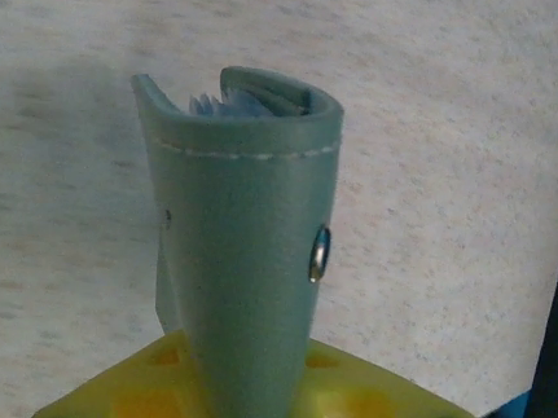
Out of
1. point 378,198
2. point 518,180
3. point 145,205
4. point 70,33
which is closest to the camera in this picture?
point 70,33

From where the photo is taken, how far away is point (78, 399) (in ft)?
0.23

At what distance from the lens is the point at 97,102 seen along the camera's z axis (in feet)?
0.45

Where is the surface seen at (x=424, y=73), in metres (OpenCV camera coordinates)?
(0.071, -0.067, 0.249)

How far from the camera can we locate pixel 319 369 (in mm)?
78

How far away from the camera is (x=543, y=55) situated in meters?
0.35

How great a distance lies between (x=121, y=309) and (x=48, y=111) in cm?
6.6

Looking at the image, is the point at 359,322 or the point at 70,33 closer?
the point at 70,33

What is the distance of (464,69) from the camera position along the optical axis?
276mm

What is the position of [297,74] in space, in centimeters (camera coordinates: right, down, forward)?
(0.7, -5.1, 18.9)

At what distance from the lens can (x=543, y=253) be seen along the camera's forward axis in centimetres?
42.8

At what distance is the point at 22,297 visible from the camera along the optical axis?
135 millimetres

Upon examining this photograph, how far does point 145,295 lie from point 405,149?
14.9cm

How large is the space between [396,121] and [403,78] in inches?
0.79

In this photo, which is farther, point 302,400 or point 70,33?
point 70,33

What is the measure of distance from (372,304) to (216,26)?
162 mm

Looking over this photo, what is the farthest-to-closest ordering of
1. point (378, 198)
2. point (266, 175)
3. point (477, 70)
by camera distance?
1. point (477, 70)
2. point (378, 198)
3. point (266, 175)

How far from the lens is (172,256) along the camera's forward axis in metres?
0.06

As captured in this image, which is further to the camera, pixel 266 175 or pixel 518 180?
pixel 518 180

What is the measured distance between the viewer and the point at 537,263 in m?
0.42

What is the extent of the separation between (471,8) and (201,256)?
263 millimetres

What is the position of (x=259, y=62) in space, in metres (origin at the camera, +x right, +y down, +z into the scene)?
(-0.007, -0.051, 0.175)
